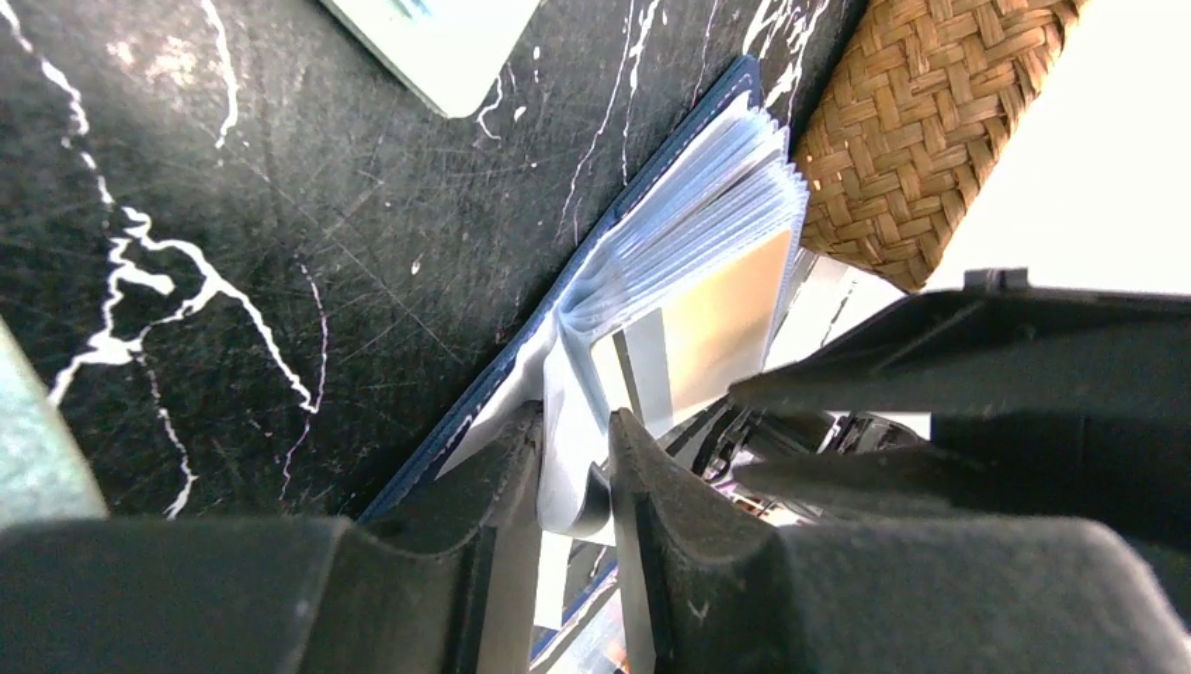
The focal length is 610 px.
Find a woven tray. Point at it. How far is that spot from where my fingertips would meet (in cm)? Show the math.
Where the fingertips would meet: pixel (574, 415), depth ≈ 14.9 cm
Woven tray: pixel (944, 63), depth ≈ 19.5 cm
Ahead = object depth - fingertip depth = 19.5 - 14.9 = 4.6 cm
Right of the fingertips ≈ 11.9 cm
Down from the fingertips ≈ -10.8 cm
Distance = √(ahead² + right² + down²) = √(4.6² + 11.9² + (-10.8)²) = 16.7 cm
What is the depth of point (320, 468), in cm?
10.0
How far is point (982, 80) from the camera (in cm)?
19.1
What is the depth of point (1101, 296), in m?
0.16
